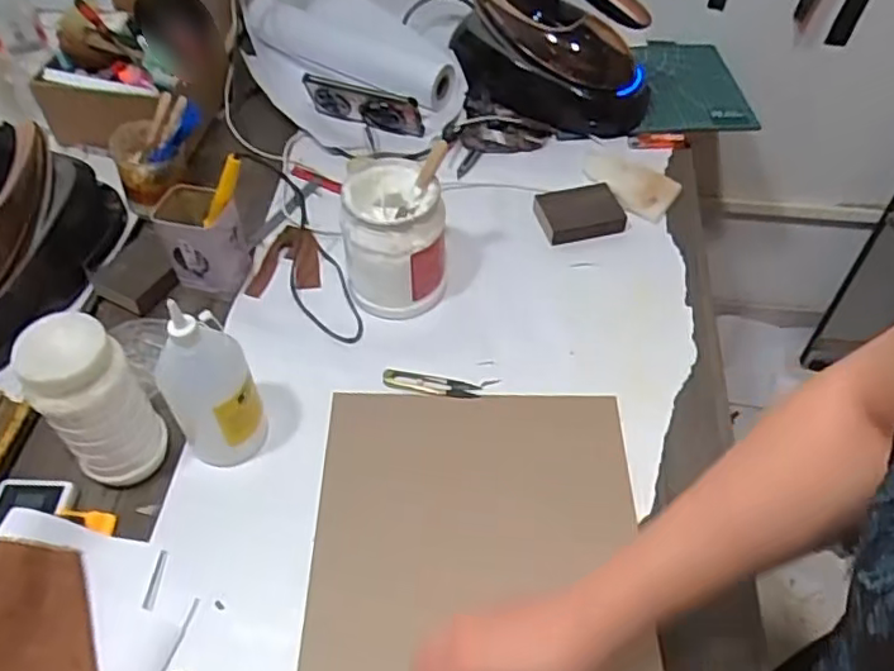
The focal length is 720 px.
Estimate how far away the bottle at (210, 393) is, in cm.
66.9
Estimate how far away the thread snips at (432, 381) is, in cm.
79.9
